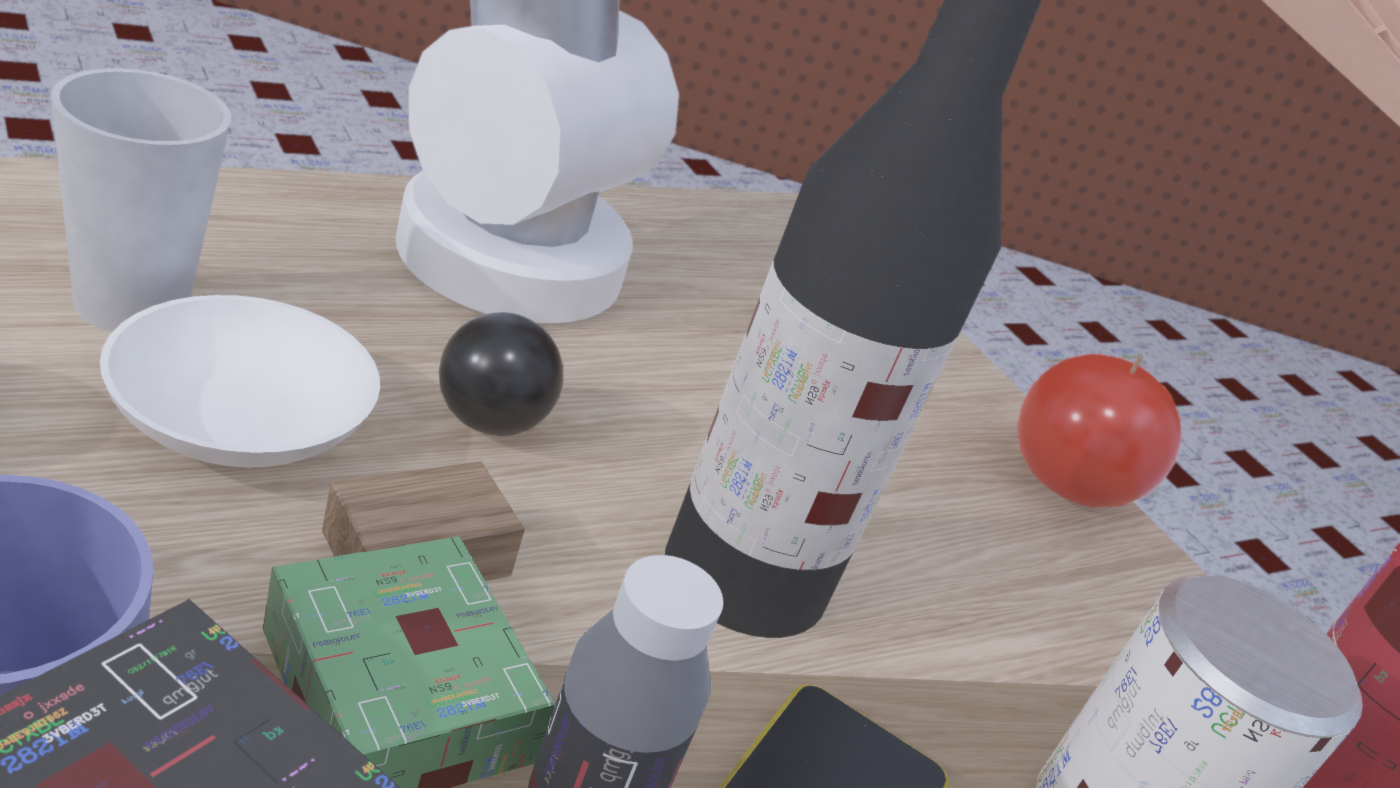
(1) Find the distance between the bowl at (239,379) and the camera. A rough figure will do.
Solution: It's 56cm away.
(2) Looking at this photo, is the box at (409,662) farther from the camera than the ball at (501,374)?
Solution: no
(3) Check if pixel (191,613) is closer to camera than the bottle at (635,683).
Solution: yes
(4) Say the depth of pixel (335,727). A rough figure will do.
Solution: It's about 40cm away.
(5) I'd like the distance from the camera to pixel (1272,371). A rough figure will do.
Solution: The depth is 266cm.
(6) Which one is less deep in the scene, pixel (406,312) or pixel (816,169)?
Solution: Pixel (816,169) is the nearer one.
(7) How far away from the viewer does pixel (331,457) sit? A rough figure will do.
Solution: I'd estimate 55cm.
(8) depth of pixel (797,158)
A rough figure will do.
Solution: 270cm.
